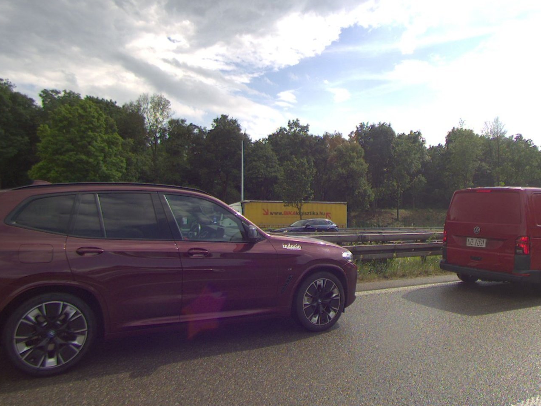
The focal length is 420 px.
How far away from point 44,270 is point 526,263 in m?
7.06

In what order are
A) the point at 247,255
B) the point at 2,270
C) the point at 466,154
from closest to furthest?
the point at 2,270, the point at 247,255, the point at 466,154

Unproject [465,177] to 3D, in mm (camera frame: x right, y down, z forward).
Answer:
(34762, -4350, 72825)

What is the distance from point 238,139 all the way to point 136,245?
197 ft

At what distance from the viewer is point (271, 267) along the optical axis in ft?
15.5

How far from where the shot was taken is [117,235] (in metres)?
4.28

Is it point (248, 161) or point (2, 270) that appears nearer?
point (2, 270)

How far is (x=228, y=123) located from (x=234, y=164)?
623 centimetres

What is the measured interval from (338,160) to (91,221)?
199 ft

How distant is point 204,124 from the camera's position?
68.3 m

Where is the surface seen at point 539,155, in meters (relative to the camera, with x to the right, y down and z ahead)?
(47.42, -7.97, 71.36)

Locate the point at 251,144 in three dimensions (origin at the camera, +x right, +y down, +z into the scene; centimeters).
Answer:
(-281, -852, 6323)

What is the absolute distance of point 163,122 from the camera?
6015 cm

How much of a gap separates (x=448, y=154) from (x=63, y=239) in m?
77.8

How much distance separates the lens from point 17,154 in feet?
205

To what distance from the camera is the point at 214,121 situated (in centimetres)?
6572

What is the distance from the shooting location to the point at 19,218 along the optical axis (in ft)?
12.5

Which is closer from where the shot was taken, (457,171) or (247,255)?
(247,255)

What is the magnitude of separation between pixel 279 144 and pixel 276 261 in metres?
64.2

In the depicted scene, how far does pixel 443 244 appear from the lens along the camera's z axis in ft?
26.8

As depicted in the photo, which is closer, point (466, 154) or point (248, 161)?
point (248, 161)

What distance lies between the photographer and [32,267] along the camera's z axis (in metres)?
3.61

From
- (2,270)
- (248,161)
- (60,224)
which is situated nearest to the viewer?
(2,270)
